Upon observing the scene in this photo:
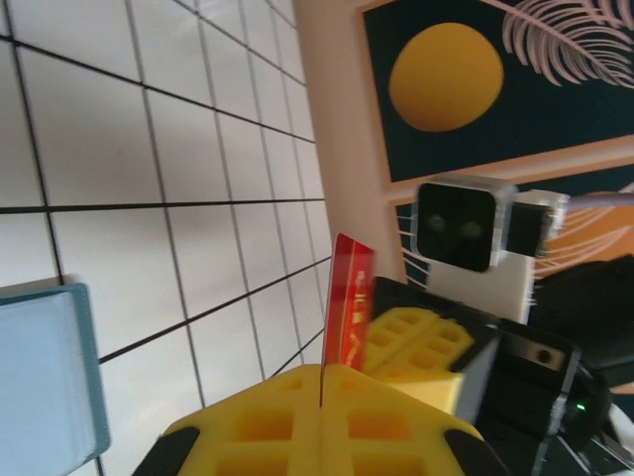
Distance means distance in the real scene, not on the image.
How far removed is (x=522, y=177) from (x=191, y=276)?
544 mm

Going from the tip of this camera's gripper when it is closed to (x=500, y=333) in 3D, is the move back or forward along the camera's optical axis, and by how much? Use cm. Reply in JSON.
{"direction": "forward", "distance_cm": 7.4}

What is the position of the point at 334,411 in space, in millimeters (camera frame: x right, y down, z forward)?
(3, 30, 69)

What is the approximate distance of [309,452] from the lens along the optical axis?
0.187 feet

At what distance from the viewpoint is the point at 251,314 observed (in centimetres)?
42.3

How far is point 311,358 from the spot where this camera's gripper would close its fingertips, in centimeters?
47.3

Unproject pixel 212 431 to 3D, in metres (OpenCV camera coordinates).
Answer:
(-0.016, 0.031, 0.062)

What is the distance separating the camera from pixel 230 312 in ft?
1.277

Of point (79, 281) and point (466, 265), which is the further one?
point (79, 281)

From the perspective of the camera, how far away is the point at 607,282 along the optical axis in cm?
22.2

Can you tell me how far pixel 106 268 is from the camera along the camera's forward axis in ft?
0.871

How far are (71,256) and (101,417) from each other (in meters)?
0.103

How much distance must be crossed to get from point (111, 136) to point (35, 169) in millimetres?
67

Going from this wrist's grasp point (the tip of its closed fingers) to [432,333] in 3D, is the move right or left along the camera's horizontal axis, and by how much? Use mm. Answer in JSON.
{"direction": "right", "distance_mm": 48}

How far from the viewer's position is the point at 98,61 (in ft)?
0.928

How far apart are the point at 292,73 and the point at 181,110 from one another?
0.324 metres

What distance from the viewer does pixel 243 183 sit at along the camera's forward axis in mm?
446

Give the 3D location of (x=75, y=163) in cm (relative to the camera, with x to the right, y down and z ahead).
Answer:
(-15.7, -5.1, 25.5)

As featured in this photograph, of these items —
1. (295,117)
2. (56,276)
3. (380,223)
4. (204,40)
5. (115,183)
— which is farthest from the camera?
(380,223)

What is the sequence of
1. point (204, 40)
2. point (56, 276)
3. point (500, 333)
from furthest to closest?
point (204, 40) > point (56, 276) > point (500, 333)

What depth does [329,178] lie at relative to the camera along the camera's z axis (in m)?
0.732

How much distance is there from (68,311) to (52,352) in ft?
0.079

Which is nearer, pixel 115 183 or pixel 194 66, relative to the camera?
pixel 115 183

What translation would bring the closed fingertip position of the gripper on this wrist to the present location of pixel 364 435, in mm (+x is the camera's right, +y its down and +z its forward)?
(8, 1, -23)

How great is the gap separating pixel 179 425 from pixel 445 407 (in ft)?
0.348

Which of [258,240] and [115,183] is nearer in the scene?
[115,183]

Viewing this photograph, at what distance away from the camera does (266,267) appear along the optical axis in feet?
1.541
